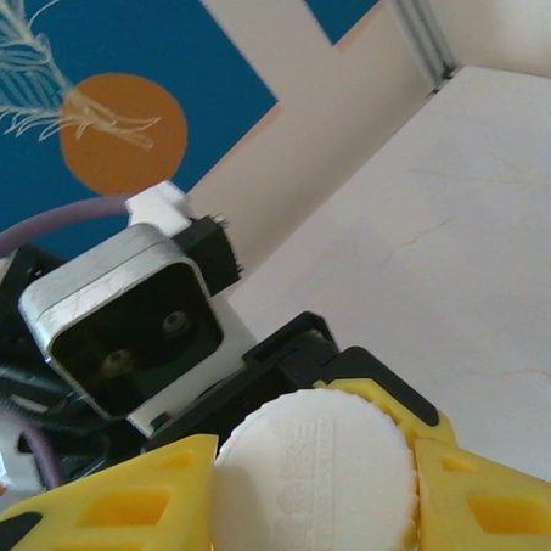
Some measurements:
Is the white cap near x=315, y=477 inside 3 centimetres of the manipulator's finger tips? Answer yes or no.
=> Yes.
